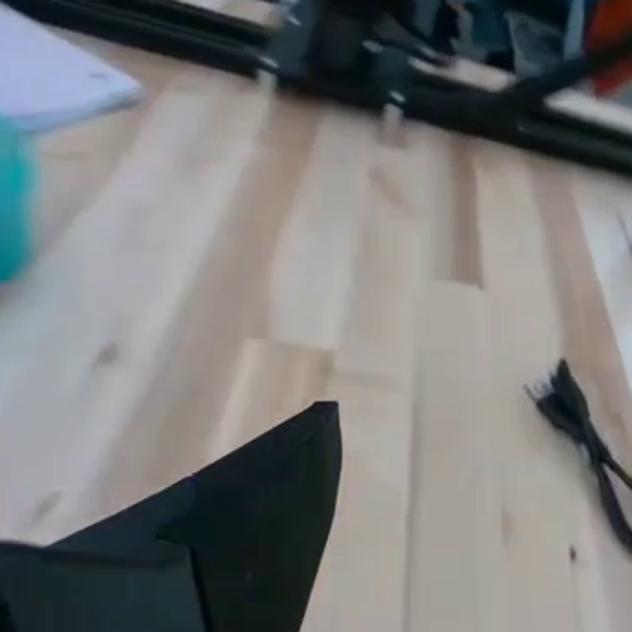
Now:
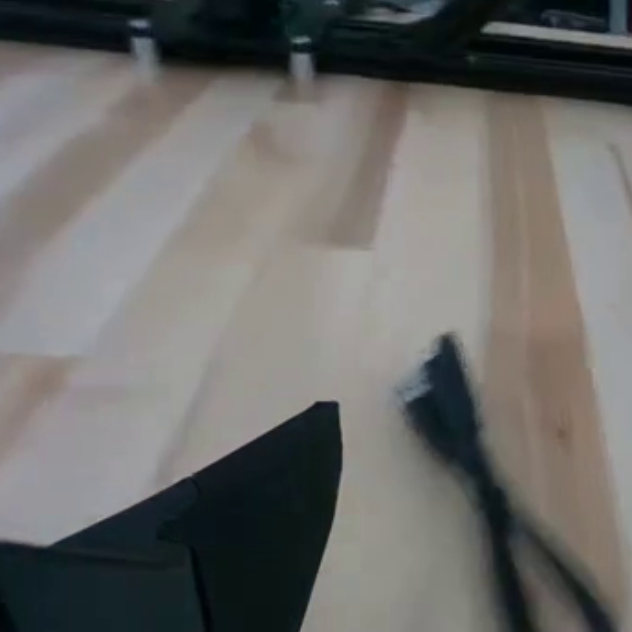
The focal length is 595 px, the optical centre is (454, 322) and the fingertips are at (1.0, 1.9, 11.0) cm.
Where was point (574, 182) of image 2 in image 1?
[598, 243]
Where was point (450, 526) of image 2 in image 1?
[573, 480]
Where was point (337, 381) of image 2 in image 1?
[493, 381]
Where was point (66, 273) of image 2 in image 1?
[298, 286]
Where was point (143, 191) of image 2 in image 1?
[317, 223]
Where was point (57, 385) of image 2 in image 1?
[331, 370]
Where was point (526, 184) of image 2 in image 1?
[568, 242]
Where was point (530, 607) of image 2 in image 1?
[624, 516]
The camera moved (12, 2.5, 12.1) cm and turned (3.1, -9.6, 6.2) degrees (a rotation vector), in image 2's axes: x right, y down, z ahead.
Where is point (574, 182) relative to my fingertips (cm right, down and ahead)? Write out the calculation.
Same point in image 1: (598, 243)
Lens distortion: small
With the camera's turn undone = (598, 243) rotated by (-3.1, 9.6, -6.2) degrees = (699, 251)
Shift in x = 699 - 574 = 125 px
Pixels from centre = 699 - 454 = 245 px
Depth = (focal length × move right - pixels from centre × move ahead) / shift = (595 × 12 - 245 × 12.1) / 125 = (7140 - 2964.5) / 125 = 4175.5 / 125 = 33.4 cm
Right of the camera = (x - centre x) × depth / focal length = (574 - 454) × 33.4 / 595 = 6.7 cm
Down from the camera = (y - centre y) × depth / focal length = (182 - 322) × 33.4 / 595 = -7.9 cm
From the fingertips = (right, down, depth) - fingertips = (6.7, -7.9, 33.4) - (1.0, 1.9, 11.0) = (5.7, -9.8, 22.4) cm
Between the fingers? no
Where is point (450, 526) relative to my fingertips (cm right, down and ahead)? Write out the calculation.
Same point in image 1: (573, 480)
Lens distortion: small
With the camera's turn undone = (573, 480) rotated by (-3.1, 9.6, -6.2) degrees = (704, 504)
Shift in x = 704 - 450 = 254 px
Pixels from centre = 704 - 454 = 250 px
Depth = (focal length × move right - pixels from centre × move ahead) / shift = (595 × 12 - 250 × 12.1) / 254 = (7140 - 3025) / 254 = 4115 / 254 = 16.2 cm
Right of the camera = (x - centre x) × depth / focal length = (450 - 454) × 16.2 / 595 = -0.1 cm
Down from the camera = (y - centre y) × depth / focal length = (526 - 322) × 16.2 / 595 = 5.6 cm
From the fingertips = (right, down, depth) - fingertips = (-0.1, 5.6, 16.2) - (1.0, 1.9, 11.0) = (-1.1, 3.7, 5.2) cm
Between the fingers? no
